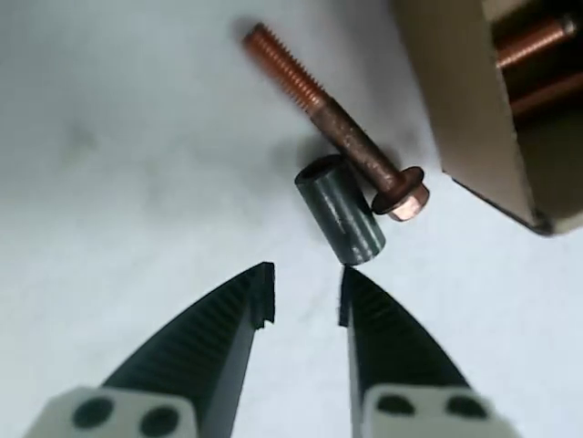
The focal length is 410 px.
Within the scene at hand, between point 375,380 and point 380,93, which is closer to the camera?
point 375,380

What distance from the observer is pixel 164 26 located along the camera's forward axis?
121mm

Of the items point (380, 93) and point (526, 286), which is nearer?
point (380, 93)

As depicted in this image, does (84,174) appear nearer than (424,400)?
No

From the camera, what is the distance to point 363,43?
0.421 feet

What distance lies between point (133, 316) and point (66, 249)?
0.03m

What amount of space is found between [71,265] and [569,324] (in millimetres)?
201

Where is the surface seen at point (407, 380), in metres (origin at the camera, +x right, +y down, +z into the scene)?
(0.022, 0.032, 0.083)

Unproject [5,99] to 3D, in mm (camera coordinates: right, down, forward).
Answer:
(-89, -36, 123)

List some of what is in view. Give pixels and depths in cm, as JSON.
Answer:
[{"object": "copper bolt", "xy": [328, 114], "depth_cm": 12.5}, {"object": "dark sleeve", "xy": [339, 209], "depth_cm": 13.0}, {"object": "cardboard box", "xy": [460, 101], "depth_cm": 11.0}]

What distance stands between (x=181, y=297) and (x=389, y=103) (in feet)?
0.33

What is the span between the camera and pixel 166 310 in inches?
6.07

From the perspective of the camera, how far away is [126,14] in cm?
11.9

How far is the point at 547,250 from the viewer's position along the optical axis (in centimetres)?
16.3

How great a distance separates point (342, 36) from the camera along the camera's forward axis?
12.7cm

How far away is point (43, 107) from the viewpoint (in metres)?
0.12

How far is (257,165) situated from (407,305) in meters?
0.08

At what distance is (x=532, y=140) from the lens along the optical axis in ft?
0.42
